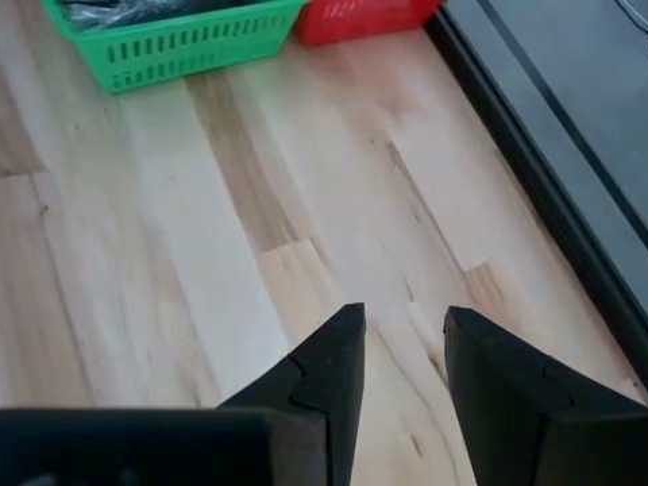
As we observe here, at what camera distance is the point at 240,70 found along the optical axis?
0.33m

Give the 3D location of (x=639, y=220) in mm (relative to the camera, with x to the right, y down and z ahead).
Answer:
(1271, -90, 1647)

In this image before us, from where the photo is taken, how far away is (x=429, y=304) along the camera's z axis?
0.28m

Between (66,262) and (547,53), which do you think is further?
(547,53)

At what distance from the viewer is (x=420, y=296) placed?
0.28 metres

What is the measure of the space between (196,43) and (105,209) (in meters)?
0.12

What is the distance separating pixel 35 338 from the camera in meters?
0.22

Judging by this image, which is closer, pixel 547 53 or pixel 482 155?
pixel 482 155

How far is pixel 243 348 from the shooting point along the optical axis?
0.24 meters

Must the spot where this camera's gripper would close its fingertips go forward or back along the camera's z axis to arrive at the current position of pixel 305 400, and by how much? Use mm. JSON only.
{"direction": "back", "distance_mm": 47}

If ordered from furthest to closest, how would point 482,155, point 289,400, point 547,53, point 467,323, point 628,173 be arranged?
1. point 547,53
2. point 628,173
3. point 482,155
4. point 467,323
5. point 289,400

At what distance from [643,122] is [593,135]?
395 millimetres

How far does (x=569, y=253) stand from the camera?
12.89 inches

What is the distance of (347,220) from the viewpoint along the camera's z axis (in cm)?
29.6

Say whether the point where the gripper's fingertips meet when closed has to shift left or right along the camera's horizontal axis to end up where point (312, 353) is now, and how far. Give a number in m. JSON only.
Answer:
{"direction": "left", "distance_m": 0.022}

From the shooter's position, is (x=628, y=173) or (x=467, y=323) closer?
(x=467, y=323)

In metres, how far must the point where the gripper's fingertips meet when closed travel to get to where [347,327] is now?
0.03

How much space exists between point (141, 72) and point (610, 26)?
9.283 ft

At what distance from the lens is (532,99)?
181.2 cm

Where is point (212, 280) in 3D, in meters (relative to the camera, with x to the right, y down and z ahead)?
(-0.063, 0.021, 0.257)

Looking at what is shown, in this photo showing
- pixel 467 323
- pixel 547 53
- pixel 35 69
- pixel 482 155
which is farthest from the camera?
pixel 547 53

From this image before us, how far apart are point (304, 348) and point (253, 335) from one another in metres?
0.18

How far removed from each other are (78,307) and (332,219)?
15.2 centimetres

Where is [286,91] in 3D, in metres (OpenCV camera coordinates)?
(-0.027, -0.113, 0.330)

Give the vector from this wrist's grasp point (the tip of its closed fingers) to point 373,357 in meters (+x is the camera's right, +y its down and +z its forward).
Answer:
(0.010, 0.049, 0.152)

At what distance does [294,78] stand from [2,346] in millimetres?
247

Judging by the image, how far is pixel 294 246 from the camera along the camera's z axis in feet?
0.91
